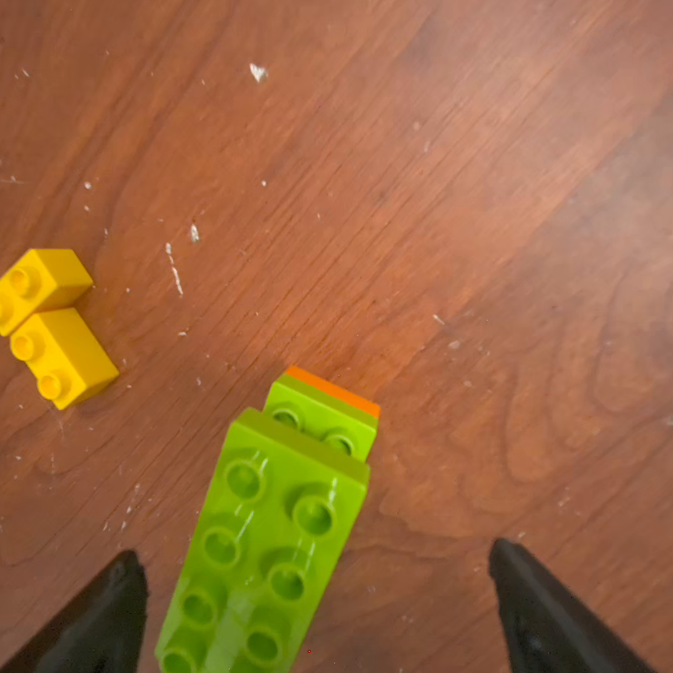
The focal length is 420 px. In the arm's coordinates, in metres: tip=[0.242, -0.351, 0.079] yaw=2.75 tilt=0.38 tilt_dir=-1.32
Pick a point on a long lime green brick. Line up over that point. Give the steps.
Long lime green brick: at (285, 499)
Spot straight below the gripper: (325, 556)
Offset right in the image ≈ -0.011 m
Offset up in the image ≈ 0.011 m
Image right, in the arm's axes = (cos(yaw), sin(yaw)) = (cos(2.75), sin(2.75)) = (-0.924, 0.382)
Image up, in the arm's axes = (-sin(yaw), cos(yaw)) = (-0.382, -0.924)
Move = offset right × image right + offset up × image up = -0.011 × (-0.924, 0.382) + 0.011 × (-0.382, -0.924) = (0.006, -0.014) m
Goal = tip + move = (0.242, -0.351) + (0.006, -0.014) = (0.248, -0.365) m
Length of the move = √(0.006² + (-0.014)²) = 0.015 m
Lined up before moving (within 0.02 m)? 0.015 < 0.02, so yes
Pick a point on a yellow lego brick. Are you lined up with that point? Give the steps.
Yellow lego brick: at (48, 278)
Spot straight below the gripper: (325, 556)
Offset right in the image ≈ -0.114 m
Offset up in the image ≈ 0.056 m
Image right, in the arm's axes = (cos(yaw), sin(yaw)) = (cos(2.75), sin(2.75)) = (-0.924, 0.382)
Image up, in the arm's axes = (-sin(yaw), cos(yaw)) = (-0.382, -0.924)
Move = offset right × image right + offset up × image up = -0.114 × (-0.924, 0.382) + 0.056 × (-0.382, -0.924) = (0.084, -0.095) m
Goal = tip + move = (0.242, -0.351) + (0.084, -0.095) = (0.326, -0.446) m
Length of the move = √(0.084² + (-0.095)²) = 0.127 m
Lined up (within 0.02 m)? 0.127 ≥ 0.02, so no
